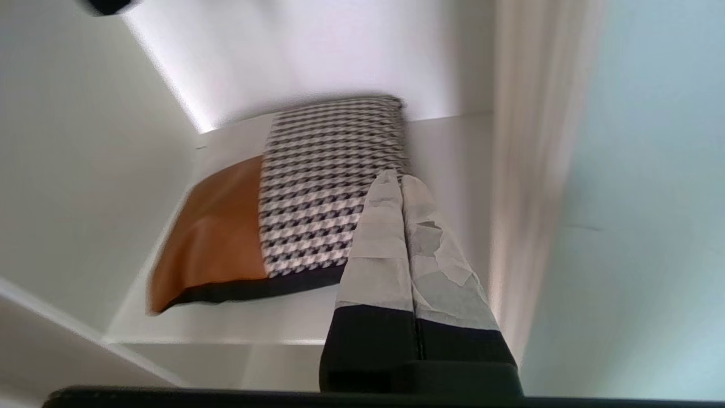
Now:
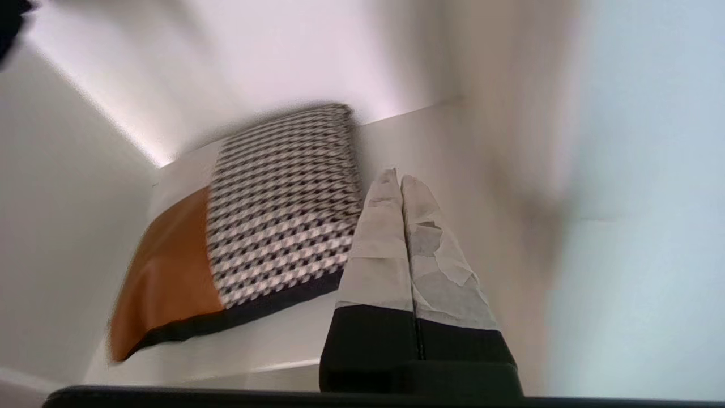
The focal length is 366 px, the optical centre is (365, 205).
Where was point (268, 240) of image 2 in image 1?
[323, 216]
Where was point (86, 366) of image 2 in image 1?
[113, 315]
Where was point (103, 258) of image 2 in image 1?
[141, 212]
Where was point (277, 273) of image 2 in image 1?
[327, 249]
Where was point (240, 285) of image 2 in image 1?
[287, 256]
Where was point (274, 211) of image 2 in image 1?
[331, 188]
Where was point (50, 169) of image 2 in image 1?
[106, 115]
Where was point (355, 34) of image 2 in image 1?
[428, 30]
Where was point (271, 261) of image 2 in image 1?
[322, 237]
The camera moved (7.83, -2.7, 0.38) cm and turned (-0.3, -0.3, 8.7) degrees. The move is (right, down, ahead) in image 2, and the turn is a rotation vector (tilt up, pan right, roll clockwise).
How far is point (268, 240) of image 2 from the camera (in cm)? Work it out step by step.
Match in image 1: (323, 216)
Lens distortion: small
Corrected for the turn = (323, 216) rotated by (0.3, 0.3, -8.7) degrees = (327, 220)
Shift in x = 327 − 268 = 59 px
Pixels from centre = 327 − 365 = -38 px
Depth = (focal length × move right − pixels from centre × move ahead) / shift = (366 × 7.83 − (-38) × 0.38) / 59 = (2865.78 − (-14.44)) / 59 = 2880.22 / 59 = 48.8 cm
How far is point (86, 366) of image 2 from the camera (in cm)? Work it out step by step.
Match in image 1: (113, 315)
Lens distortion: small
Corrected for the turn = (113, 315) rotated by (0.3, 0.3, -8.7) degrees = (136, 349)
Shift in x = 136 − 86 = 50 px
Pixels from centre = 136 − 365 = -229 px
Depth = (focal length × move right − pixels from centre × move ahead) / shift = (366 × 7.83 − (-229) × 0.38) / 50 = (2865.78 − (-87.02)) / 50 = 2952.8 / 50 = 59.1 cm
